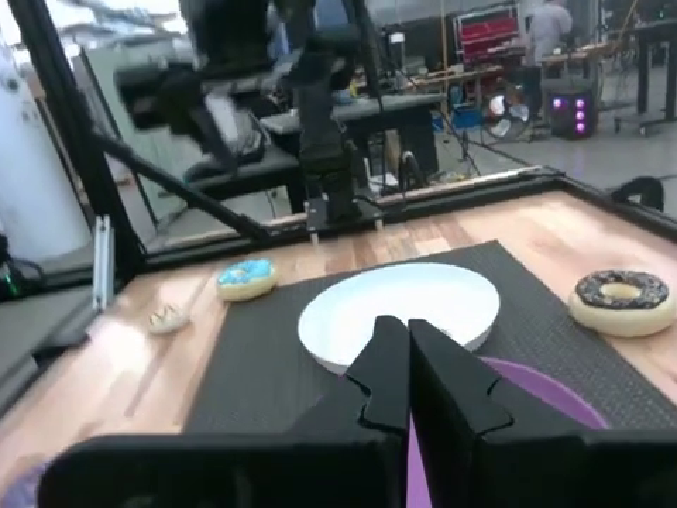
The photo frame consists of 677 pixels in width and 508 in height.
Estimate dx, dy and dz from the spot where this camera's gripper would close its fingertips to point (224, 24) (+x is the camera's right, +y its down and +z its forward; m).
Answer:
(-0.100, -0.188, 0.233)

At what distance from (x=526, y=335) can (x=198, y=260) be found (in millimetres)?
550

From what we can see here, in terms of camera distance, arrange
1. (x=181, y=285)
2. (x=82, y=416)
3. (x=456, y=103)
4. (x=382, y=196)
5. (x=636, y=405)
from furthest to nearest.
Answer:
(x=456, y=103) > (x=382, y=196) > (x=181, y=285) > (x=82, y=416) > (x=636, y=405)

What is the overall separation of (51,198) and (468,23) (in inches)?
139.60

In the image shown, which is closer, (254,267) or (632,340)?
(632,340)

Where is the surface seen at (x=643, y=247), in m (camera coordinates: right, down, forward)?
(0.350, -0.007, 0.501)

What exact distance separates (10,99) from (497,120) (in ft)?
12.218

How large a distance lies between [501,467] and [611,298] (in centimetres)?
38.3

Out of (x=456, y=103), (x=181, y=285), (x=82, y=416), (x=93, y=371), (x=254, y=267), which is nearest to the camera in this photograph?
(x=82, y=416)

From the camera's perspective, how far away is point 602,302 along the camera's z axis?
36.8 centimetres

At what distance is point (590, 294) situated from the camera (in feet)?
1.263

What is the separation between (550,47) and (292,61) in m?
3.993

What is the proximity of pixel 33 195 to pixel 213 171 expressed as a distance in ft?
10.385

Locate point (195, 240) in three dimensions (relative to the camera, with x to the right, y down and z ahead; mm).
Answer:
(-255, -24, 839)

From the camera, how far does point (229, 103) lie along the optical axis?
37.1cm

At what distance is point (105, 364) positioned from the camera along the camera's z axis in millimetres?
515

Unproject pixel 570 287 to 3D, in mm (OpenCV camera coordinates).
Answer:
(238, 34, 454)

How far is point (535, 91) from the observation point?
3.745 meters

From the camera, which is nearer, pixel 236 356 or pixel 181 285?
pixel 236 356

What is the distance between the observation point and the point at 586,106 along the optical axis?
368.4cm

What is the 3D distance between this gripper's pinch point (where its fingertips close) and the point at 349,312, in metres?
0.390

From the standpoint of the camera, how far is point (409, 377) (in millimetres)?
79

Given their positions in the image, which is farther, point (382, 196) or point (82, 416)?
point (382, 196)

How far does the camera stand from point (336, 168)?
0.735 meters

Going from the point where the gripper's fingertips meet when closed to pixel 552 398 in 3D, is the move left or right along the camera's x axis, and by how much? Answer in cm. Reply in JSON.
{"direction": "right", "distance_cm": 12.6}

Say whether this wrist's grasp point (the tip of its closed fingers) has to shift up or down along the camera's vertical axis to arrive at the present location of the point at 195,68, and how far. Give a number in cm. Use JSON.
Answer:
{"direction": "up", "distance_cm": 15.9}

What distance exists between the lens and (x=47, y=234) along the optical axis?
12.052 ft
